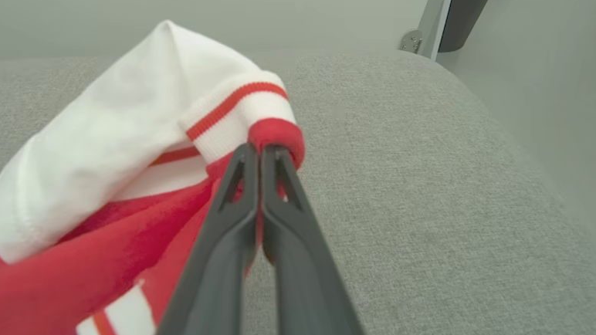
Input: does the spot at pixel x=248, y=21 sit closer to the lens than the table at pixel x=408, y=194 does
1. No 2. Yes
Output: 1
Input: Which is at a greater distance from the camera, the spot at pixel x=314, y=85 or the spot at pixel x=534, y=259?
1. the spot at pixel x=314, y=85 2. the spot at pixel x=534, y=259
Output: 1
Input: How far away does the spot at pixel x=469, y=12 sit from the point where this was shot?
1. 1029 mm 2. 287 mm 3. 544 mm 4. 152 mm
Output: 1
Input: Between the table at pixel x=408, y=194 and the spot at pixel x=528, y=18, what's the distance?
1. 613 mm 2. 945 mm 3. 1457 mm 4. 2246 mm
Output: 3
Input: Say which is more distant from the camera: the spot at pixel x=10, y=90 or the spot at pixel x=528, y=18.
1. the spot at pixel x=528, y=18 2. the spot at pixel x=10, y=90
Output: 1
